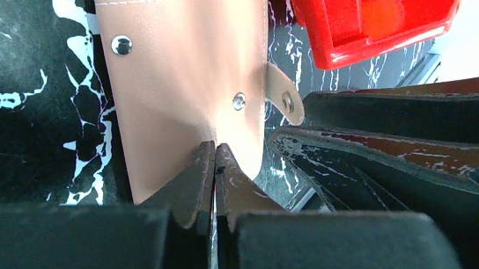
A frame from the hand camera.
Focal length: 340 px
what's the side-to-side gap from the fingers to the small red tray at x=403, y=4
Don't use digits. -> Right by four inches
How far to go forward till I'm level with the small red tray? Don't use digits. -> Three inches
Does the TCP fall short of the wallet after 1 inch along its heading? -> No
Please check if the fingers are aligned to the wallet within 0.6 inches. -> No
